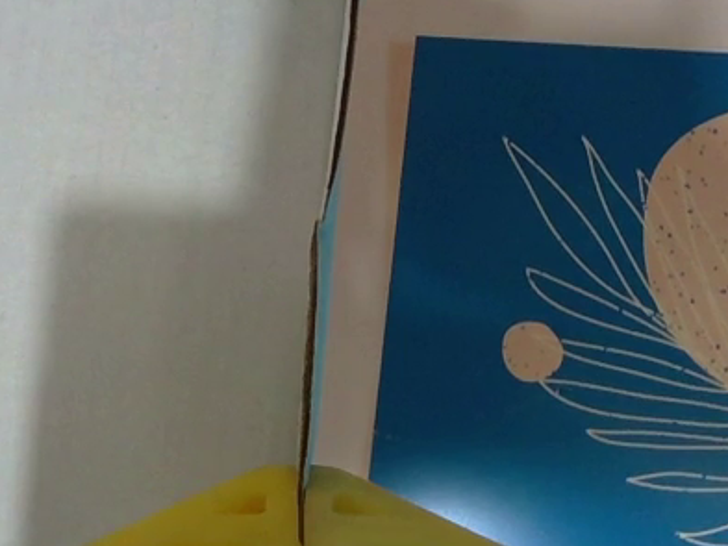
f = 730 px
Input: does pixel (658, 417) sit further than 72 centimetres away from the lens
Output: No.
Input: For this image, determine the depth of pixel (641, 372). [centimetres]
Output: I'd say 44.5 centimetres.
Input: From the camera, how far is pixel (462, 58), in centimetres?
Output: It's roughly 45.8 centimetres from the lens.
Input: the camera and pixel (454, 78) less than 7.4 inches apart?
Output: No.
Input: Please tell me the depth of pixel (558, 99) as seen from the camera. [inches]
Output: Its depth is about 17.9 inches.
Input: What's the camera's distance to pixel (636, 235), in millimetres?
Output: Around 448 millimetres.
